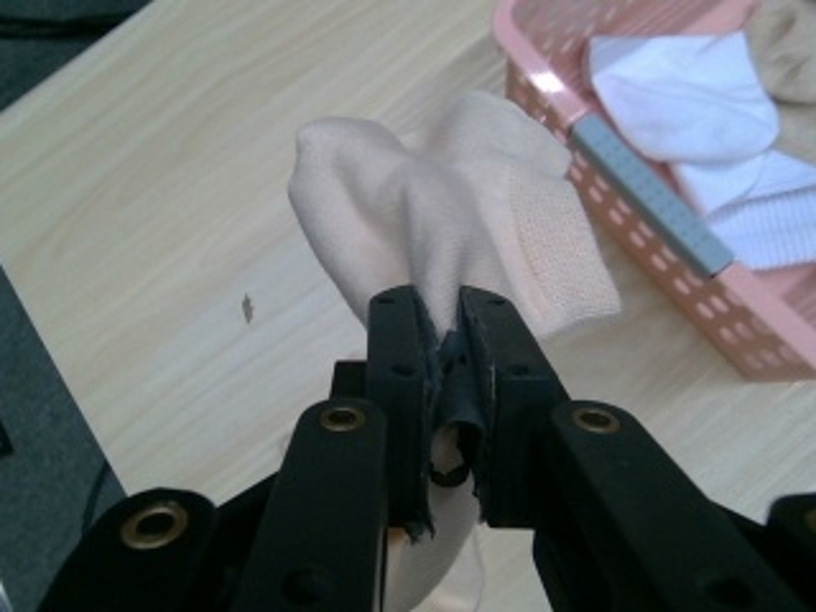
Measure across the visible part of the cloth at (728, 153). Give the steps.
True size ~ 13.7 cm
Edge pixels: (652, 39), (801, 262)
Size in the image = sqrt((801 - 652)**2 + (262 - 39)**2) = 268 px
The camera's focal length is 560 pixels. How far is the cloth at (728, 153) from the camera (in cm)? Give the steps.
Depth = focal length * true size / size in the image = 560 * 13.7 / 268 = 28.6 cm
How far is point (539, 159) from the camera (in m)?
0.139
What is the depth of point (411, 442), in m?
0.079
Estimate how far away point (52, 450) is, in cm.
97.3
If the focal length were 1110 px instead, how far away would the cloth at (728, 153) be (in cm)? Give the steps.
Depth = focal length * true size / size in the image = 1110 * 13.7 / 268 = 56.7 cm
